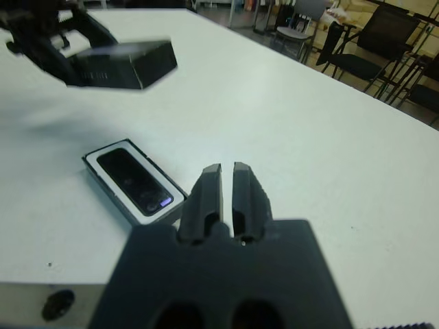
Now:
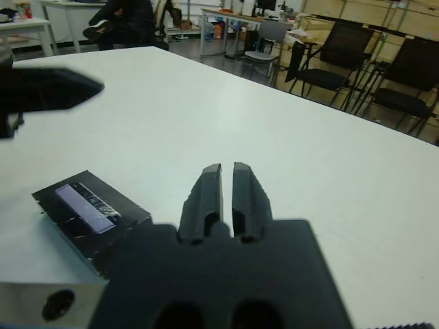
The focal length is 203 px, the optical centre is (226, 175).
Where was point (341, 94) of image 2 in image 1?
[374, 85]
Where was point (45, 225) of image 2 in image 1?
[92, 184]
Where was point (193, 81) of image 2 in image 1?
[229, 54]
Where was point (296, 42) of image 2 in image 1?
[334, 23]
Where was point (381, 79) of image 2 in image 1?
[419, 74]
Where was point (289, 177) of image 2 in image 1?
[327, 166]
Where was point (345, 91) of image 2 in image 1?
[379, 83]
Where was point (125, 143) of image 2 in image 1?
[164, 112]
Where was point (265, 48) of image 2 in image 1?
[298, 26]
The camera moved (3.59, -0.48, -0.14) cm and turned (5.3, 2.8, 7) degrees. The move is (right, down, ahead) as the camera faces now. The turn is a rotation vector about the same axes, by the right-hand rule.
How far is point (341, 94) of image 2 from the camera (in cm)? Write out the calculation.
In image 1: (374, 85)
Lens distortion: small
Corrected for the turn = (374, 85) rotated by (-5.3, -2.8, -7) degrees = (344, 94)
Parallax in x = 344 - 341 = 3 px, too small to triangulate
Estimated depth ≈ 209.0 cm
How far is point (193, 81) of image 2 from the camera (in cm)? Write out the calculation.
In image 1: (229, 54)
Lens distortion: small
Corrected for the turn = (229, 54) rotated by (-5.3, -2.8, -7) degrees = (206, 79)
Parallax in x = 206 - 193 = 13 px
Pixels from centre = 206 - 226 = -20 px
Depth = (focal length * move right - pixels from centre * move ahead) / parallax = (203 * 3.59 - (-20) * (-0.14)) / 13 = (728.77 - 2.8) / 13 = 725.97 / 13 = 55.8 cm
